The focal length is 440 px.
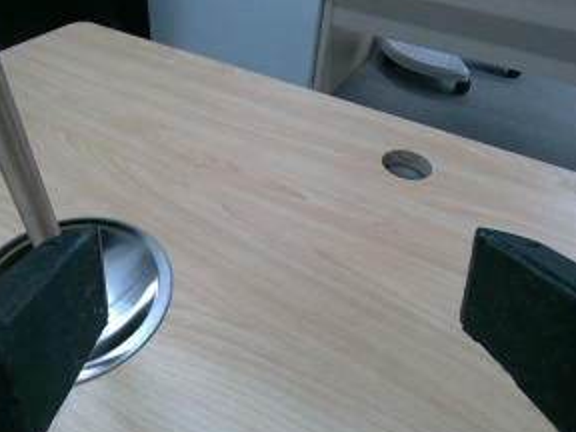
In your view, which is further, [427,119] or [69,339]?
[427,119]

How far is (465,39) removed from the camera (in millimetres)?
1298

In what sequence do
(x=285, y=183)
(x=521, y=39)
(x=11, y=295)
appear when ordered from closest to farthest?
(x=11, y=295)
(x=285, y=183)
(x=521, y=39)

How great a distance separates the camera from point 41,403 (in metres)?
0.066

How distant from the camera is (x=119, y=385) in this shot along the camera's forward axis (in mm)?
255

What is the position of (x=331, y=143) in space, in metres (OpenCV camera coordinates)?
(0.044, -0.077, 0.464)

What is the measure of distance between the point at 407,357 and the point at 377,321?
0.031 meters

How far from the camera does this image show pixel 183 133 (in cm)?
45.3

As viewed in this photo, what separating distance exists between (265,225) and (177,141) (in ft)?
0.488

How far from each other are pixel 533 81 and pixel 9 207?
2.132 meters

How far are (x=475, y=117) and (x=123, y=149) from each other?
155.8 centimetres

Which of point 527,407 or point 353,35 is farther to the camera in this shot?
point 353,35

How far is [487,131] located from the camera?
1627mm

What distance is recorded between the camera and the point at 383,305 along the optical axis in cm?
32.0

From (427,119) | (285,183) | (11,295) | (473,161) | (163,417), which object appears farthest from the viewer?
(427,119)

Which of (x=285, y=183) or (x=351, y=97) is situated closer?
(x=285, y=183)

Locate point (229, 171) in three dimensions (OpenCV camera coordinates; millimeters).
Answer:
(-57, -43, 414)

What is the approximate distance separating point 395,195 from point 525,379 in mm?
336

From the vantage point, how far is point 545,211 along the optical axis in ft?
1.363

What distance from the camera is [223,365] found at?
273 millimetres

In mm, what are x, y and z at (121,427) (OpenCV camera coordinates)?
(-95, 120, 238)

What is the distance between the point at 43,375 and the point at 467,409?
0.267 meters

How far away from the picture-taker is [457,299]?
331 mm
